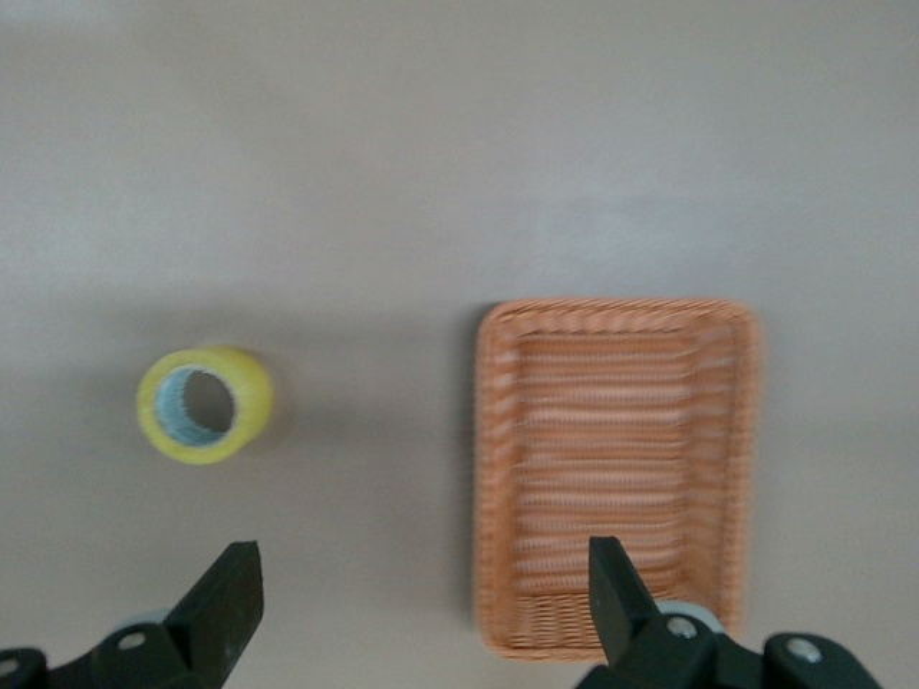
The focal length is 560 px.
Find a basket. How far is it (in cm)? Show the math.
Position in the image: (618, 402)
Endpoints: (475, 478), (748, 481)
Size in the image = sqrt((748 - 475)^2 + (481 - 478)^2) = 273 px
Physical size: about 24.5 cm
Distance = focal length * physical size / size in the image = 560 * 24.5 / 273 = 50.3 cm
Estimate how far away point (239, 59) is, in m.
0.520
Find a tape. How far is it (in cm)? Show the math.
Position in the image: (183, 438)
Endpoints: (199, 349), (212, 462)
Size in the image = sqrt((212 - 199)^2 + (462 - 349)^2) = 114 px
Physical size: about 10.6 cm
Distance = focal length * physical size / size in the image = 560 * 10.6 / 114 = 52.1 cm
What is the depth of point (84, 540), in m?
0.575
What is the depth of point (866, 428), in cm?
54.8
